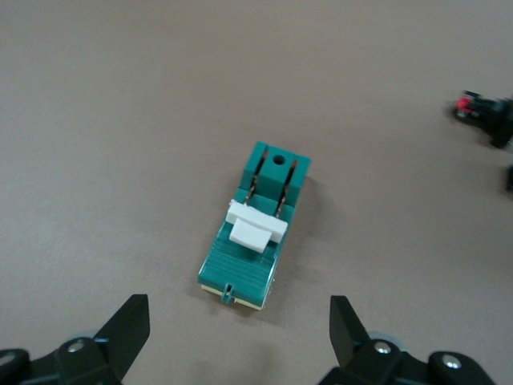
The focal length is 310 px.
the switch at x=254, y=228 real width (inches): 1.5
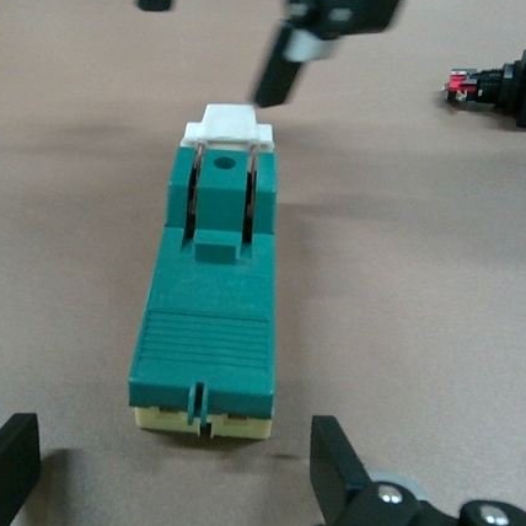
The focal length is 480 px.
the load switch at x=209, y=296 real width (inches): 1.7
